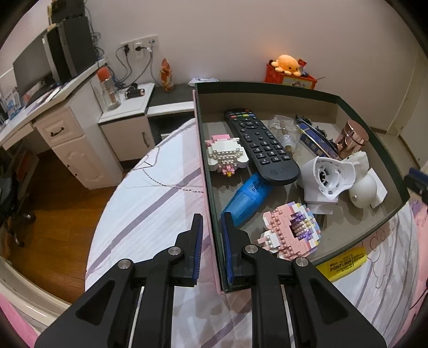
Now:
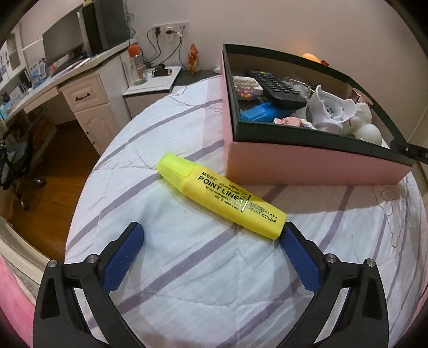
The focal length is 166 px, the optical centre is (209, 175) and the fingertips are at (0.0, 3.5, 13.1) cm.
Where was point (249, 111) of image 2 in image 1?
[234, 201]
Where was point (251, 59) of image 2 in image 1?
[228, 97]
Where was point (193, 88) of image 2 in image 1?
[166, 151]
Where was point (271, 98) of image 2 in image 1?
[259, 176]
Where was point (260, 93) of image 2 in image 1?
[245, 165]
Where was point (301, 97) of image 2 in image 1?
[293, 161]
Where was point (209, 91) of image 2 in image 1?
[186, 155]
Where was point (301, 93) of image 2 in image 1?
[291, 150]
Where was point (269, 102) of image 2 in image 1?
[256, 177]
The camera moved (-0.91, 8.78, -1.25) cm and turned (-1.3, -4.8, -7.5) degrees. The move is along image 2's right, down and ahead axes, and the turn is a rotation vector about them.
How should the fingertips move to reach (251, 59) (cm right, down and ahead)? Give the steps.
In image 1: (228, 97)
Lens distortion: too large to triangulate
Estimated depth ≈ 22.5 cm
Right of the camera ≈ 7.1 cm
Down from the camera ≈ -19.9 cm
From the fingertips = (right, down, depth) - fingertips = (7.1, -19.9, 22.5) - (0.0, 3.5, 13.1) = (7.1, -23.4, 9.4) cm
If I closed now, would that point be between the fingertips? no
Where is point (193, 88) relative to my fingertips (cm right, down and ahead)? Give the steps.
In image 1: (166, 151)
Lens distortion: too large to triangulate
Estimated depth ≈ 21.7 cm
Right of the camera ≈ -2.4 cm
Down from the camera ≈ -12.7 cm
From the fingertips = (right, down, depth) - fingertips = (-2.4, -12.7, 21.7) - (0.0, 3.5, 13.1) = (-2.4, -16.2, 8.6) cm
If I closed now, would that point be between the fingertips? no
